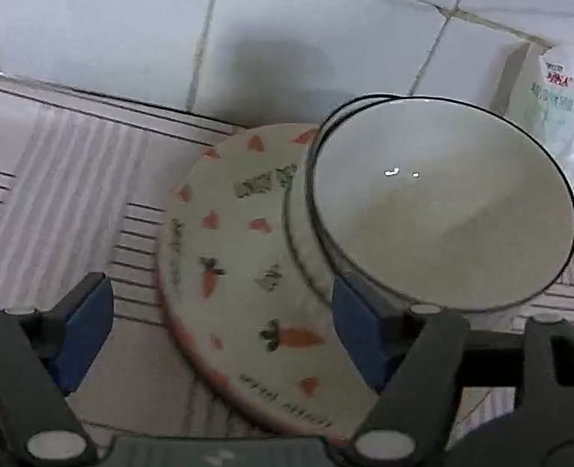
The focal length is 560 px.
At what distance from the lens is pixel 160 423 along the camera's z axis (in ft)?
0.864

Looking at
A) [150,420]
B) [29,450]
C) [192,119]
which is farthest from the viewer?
[192,119]

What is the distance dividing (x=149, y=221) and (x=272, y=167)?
0.081 m

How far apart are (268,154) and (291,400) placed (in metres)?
0.146

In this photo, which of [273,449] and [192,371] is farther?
[192,371]

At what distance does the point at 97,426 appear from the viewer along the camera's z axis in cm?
25.2

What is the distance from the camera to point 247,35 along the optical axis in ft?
1.091

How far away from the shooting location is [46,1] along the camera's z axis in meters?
0.297

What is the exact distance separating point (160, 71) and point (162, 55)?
1.2 centimetres

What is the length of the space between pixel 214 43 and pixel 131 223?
0.122 metres

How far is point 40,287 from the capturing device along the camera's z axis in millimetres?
283

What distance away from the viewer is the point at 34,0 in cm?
29.5

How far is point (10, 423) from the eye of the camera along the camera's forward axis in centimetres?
6.5

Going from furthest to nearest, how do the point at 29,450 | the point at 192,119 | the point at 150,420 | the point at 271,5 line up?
1. the point at 192,119
2. the point at 271,5
3. the point at 150,420
4. the point at 29,450

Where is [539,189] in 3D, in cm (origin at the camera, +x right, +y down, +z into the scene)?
(11.8, -1.8, 24.3)

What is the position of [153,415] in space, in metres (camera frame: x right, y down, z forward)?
(-0.064, 0.092, 0.266)

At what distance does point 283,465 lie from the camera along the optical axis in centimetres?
6.4

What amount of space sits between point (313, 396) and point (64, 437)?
0.204 m

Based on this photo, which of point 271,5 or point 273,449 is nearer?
point 273,449

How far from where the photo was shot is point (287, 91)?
36.7 cm

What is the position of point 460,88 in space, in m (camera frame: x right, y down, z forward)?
(0.123, -0.098, 0.373)

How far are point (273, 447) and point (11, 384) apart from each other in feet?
0.126

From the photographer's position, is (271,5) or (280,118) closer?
(271,5)
